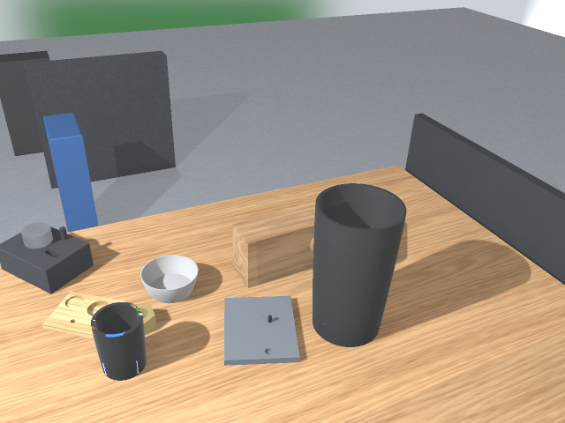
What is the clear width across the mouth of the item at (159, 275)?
80 mm.
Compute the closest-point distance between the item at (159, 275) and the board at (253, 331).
49 mm.
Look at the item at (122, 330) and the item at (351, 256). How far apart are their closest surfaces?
219 mm.
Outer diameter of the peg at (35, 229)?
41 mm.
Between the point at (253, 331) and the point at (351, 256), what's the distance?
186 mm.
